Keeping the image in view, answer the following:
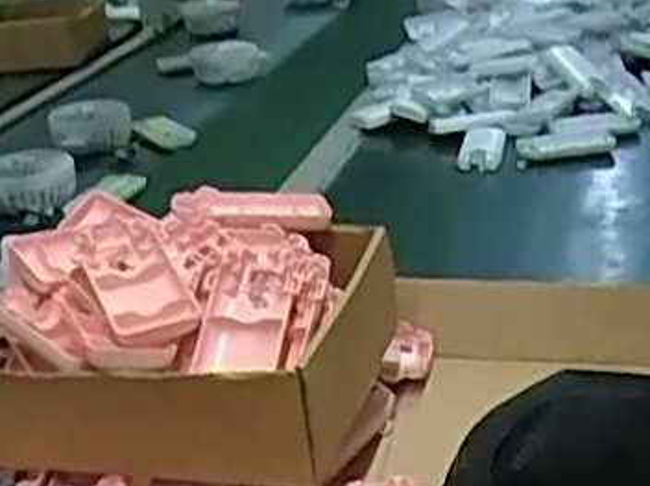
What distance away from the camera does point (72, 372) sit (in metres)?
0.59

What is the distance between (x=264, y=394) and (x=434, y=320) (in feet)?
0.83

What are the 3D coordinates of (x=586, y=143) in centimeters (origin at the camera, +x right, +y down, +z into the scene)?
(28.1, -10.7, 122.9)

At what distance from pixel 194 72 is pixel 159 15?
1.205 ft

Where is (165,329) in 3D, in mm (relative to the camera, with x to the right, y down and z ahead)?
(-82, 45, 602)

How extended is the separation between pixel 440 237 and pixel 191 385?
0.60m

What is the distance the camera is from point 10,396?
0.62 metres

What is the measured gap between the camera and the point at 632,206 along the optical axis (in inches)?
41.46

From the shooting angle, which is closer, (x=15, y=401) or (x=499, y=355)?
(x=15, y=401)

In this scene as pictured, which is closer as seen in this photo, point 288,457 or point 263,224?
point 288,457

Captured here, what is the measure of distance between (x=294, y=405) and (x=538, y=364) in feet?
0.87

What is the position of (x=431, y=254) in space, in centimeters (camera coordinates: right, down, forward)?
(10.6, 1.1, 114.6)

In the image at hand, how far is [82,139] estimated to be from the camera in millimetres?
1350

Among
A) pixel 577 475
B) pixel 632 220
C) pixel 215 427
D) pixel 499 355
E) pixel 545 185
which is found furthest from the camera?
pixel 545 185

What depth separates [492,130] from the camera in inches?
49.42

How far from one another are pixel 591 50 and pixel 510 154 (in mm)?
310

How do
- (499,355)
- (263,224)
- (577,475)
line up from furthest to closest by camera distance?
1. (499,355)
2. (263,224)
3. (577,475)

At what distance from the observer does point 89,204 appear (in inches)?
29.28

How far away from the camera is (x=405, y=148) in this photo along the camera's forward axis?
1.30m

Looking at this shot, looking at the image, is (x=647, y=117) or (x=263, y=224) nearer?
(x=263, y=224)

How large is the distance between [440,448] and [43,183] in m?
0.58

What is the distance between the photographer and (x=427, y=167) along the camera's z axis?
1241 mm

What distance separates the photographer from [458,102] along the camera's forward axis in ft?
4.48
